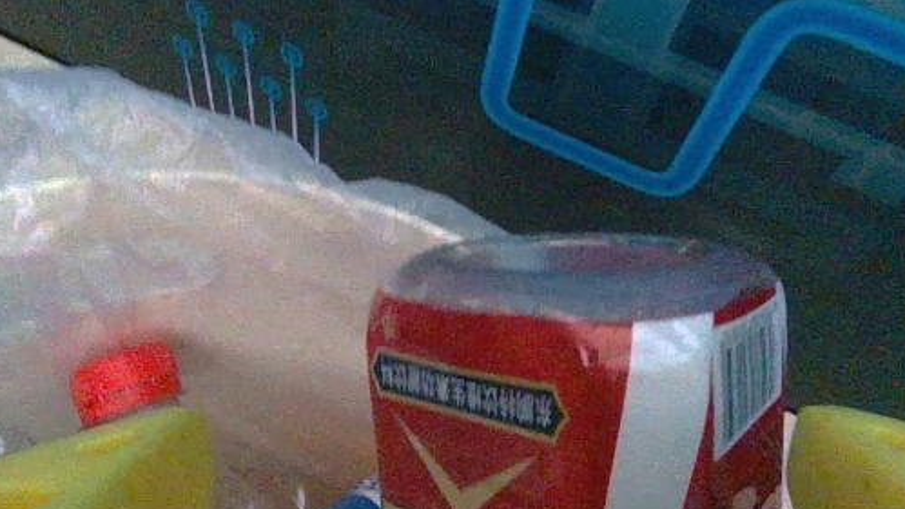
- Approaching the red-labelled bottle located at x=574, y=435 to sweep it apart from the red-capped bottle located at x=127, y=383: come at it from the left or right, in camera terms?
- left
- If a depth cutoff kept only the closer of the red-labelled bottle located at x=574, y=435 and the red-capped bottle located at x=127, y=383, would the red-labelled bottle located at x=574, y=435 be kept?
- yes
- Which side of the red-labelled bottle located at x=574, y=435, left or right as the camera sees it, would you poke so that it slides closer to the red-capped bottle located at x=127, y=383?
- right
